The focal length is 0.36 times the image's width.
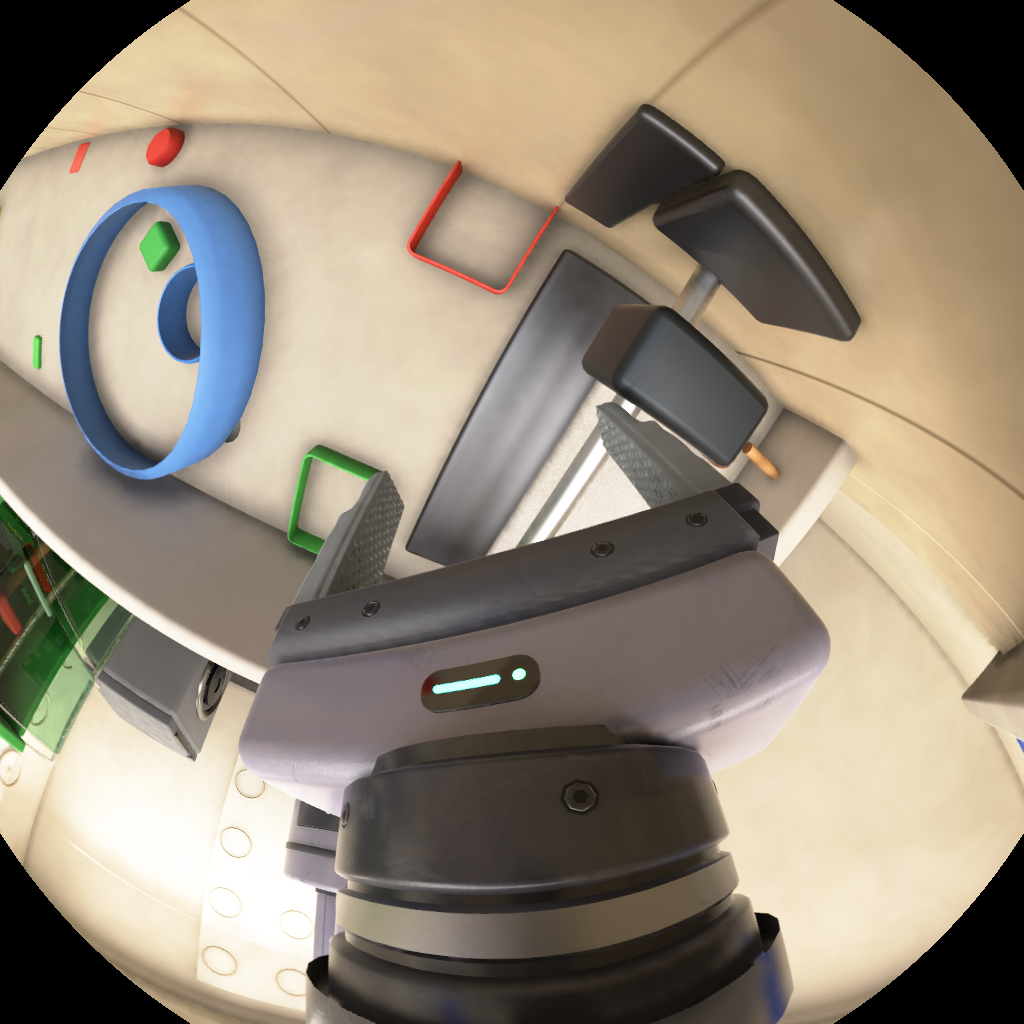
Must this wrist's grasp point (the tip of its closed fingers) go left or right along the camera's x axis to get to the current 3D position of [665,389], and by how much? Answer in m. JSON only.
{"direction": "right", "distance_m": 0.079}

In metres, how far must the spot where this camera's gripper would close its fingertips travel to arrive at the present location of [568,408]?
0.20

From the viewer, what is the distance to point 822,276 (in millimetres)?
100

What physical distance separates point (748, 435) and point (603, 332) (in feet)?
0.32

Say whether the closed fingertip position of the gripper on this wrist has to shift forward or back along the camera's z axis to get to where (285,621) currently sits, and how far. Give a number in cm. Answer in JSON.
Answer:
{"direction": "back", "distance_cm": 10.6}

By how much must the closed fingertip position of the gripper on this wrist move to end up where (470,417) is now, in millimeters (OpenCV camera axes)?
(-33, -66, 168)

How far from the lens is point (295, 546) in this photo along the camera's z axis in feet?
1.34

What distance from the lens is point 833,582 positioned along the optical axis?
1.38 metres

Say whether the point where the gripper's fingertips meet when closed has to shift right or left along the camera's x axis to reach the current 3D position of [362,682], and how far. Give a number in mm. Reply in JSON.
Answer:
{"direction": "left", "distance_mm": 18}

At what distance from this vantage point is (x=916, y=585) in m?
0.55

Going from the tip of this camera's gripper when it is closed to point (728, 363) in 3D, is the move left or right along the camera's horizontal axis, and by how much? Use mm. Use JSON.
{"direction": "right", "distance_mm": 114}

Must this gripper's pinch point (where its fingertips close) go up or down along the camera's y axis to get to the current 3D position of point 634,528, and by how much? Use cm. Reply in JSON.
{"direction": "down", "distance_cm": 3.1}

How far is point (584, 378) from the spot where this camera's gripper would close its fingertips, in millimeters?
201

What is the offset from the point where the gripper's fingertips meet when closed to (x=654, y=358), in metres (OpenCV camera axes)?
(0.072, -0.040, -0.040)

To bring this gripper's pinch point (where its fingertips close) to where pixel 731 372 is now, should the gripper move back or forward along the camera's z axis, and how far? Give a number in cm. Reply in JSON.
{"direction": "back", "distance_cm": 3.6}

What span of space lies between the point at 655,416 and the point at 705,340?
0.149ft

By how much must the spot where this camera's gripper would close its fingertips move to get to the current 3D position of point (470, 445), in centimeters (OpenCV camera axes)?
(-3.4, -4.0, 18.2)

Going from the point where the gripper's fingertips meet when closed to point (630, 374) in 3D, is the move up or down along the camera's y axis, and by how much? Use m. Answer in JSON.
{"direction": "up", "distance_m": 0.033}

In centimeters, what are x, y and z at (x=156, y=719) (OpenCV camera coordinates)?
(-156.6, 91.4, 85.6)
